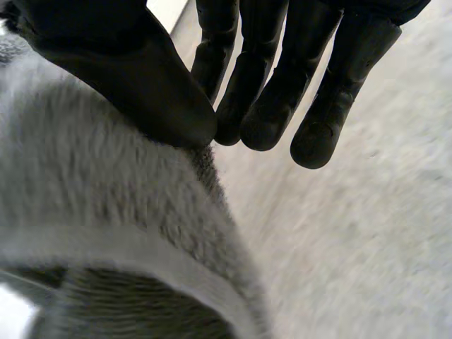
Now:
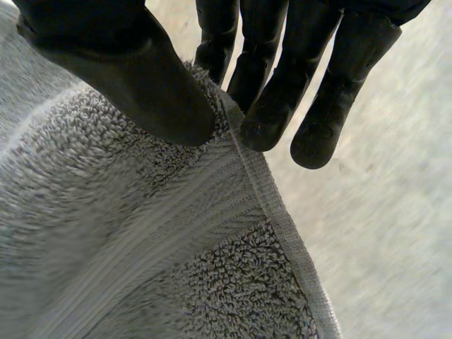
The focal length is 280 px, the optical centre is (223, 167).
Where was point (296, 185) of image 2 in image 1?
[387, 203]
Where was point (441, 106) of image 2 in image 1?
out of view
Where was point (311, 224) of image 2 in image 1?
[413, 246]
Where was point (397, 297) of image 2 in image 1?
out of view
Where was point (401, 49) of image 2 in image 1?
out of view
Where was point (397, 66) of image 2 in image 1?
out of view
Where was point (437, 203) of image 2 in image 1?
out of view
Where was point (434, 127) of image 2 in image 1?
out of view
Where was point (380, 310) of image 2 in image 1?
out of view
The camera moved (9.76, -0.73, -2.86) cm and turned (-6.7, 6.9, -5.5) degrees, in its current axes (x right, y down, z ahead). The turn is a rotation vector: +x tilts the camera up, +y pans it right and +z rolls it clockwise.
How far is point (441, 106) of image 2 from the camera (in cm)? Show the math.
Match in image 1: out of view, so can't triangulate
Depth by eye ≈ 61.3 cm
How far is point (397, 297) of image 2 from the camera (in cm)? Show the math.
Match in image 1: out of view, so can't triangulate
Depth by eye ≈ 56.9 cm
